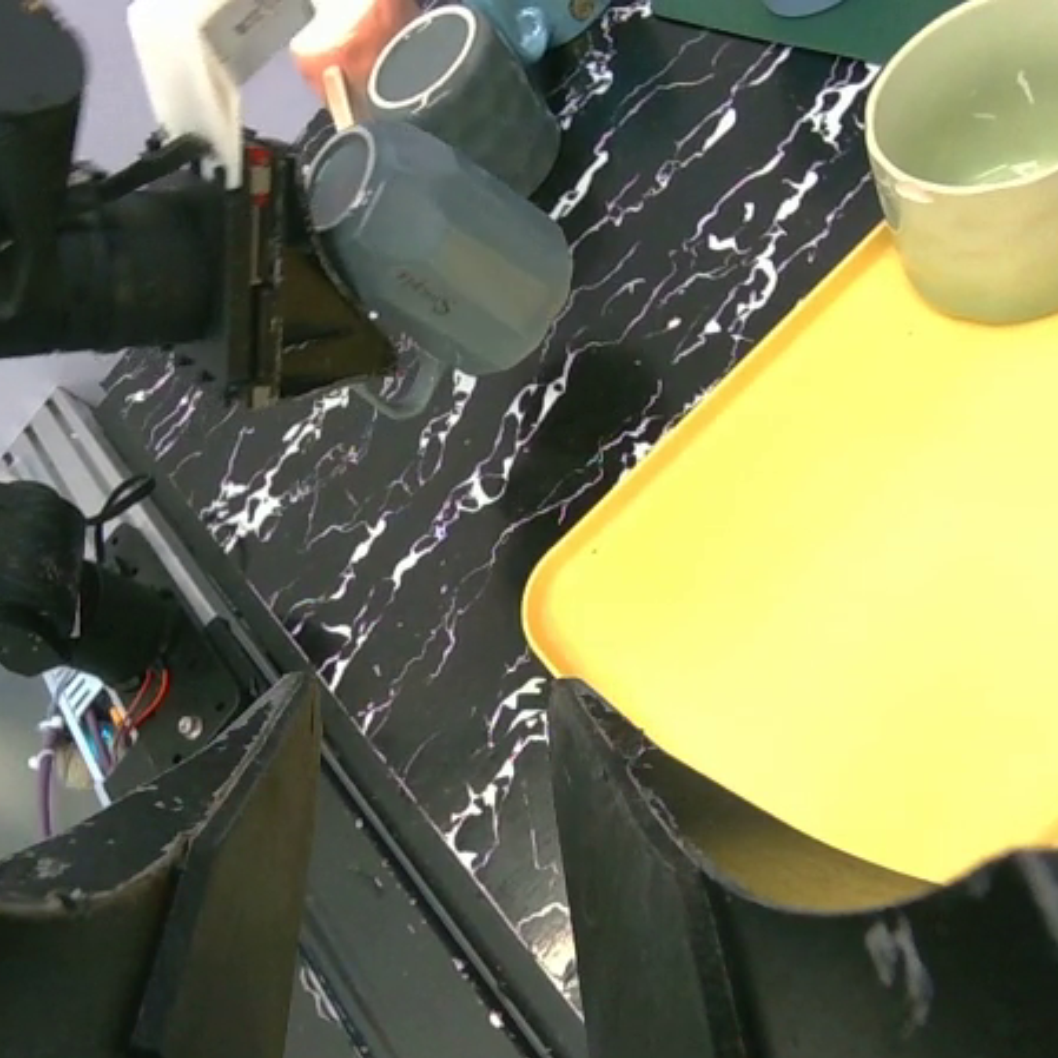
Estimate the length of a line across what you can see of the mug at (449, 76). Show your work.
Physical size: about 11.1 cm
Edges: (387, 44), (558, 134)
Apparent size = sqrt((558 - 387)^2 + (134 - 44)^2) = 193 px
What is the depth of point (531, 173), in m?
0.540
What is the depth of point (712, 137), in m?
0.489
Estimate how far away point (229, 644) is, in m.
0.541
